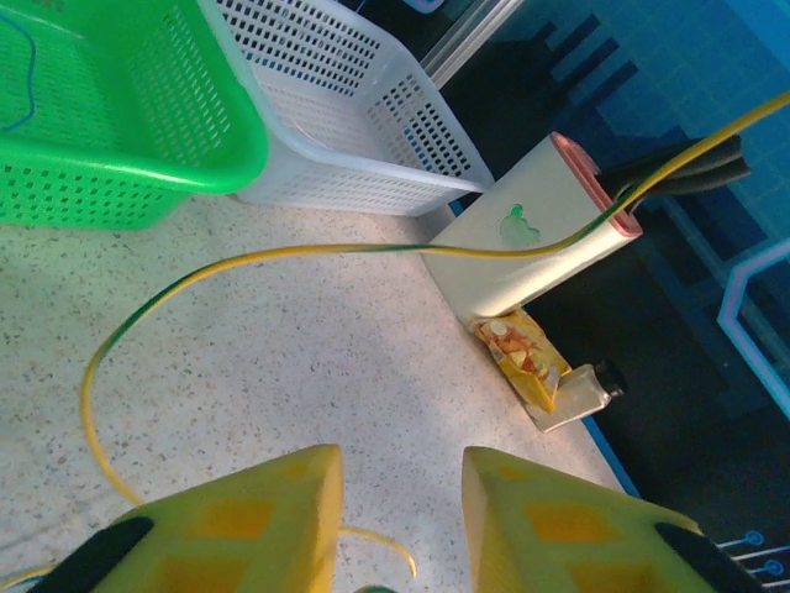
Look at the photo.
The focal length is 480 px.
Which way along the image's horizontal axis does the yellow packet need to go to meet the white basket @ x=365, y=138? Reply with left or right.
left
Up or down in the image: which way must the yellow packet move to reach the white basket @ x=365, y=138?
up
